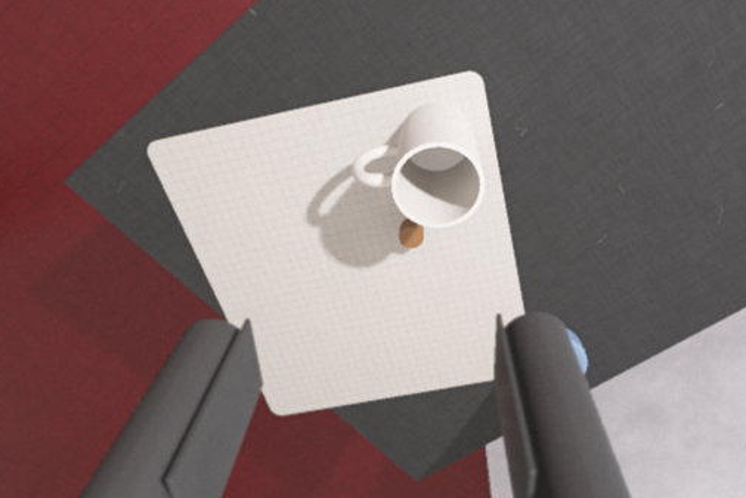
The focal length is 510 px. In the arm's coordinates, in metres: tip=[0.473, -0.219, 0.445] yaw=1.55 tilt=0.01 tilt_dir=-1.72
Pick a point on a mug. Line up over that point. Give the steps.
Mug: pixel (430, 173)
Where the gripper would land: (417, 42)
Gap right in the image ≈ 0.008 m
Gap up in the image ≈ -0.117 m
Image right, in the arm's axes = (cos(yaw), sin(yaw)) = (cos(1.55), sin(1.55)) = (0.021, 1.000)
Image up, in the arm's axes = (-sin(yaw), cos(yaw)) = (-1.000, 0.021)
Move = gap right × image right + gap up × image up = 0.008 × (0.021, 1.000) + (-0.117) × (-1.000, 0.021) = (0.117, 0.006) m
New position = tip + move = (0.473, -0.219) + (0.117, 0.006) = (0.590, -0.213) m
Length of the move = √(0.117² + 0.006²) = 0.117 m
Already lined up (within 0.02 m)? 0.117 ≥ 0.02, so no
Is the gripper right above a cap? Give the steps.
Cap: pixel (411, 234)
Where the gripper would land: (417, 42)
Gap right in the image ≈ -0.010 m
Gap up in the image ≈ -0.176 m
Image right, in the arm's axes = (cos(yaw), sin(yaw)) = (cos(1.55), sin(1.55)) = (0.021, 1.000)
Image up, in the arm's axes = (-sin(yaw), cos(yaw)) = (-1.000, 0.021)
Move = gap right × image right + gap up × image up = -0.010 × (0.021, 1.000) + (-0.176) × (-1.000, 0.021) = (0.176, -0.014) m
New position = tip + move = (0.473, -0.219) + (0.176, -0.014) = (0.649, -0.233) m
Length of the move = √(0.176² + (-0.014)²) = 0.177 m
Lined up (within 0.02 m)? 0.177 ≥ 0.02, so no
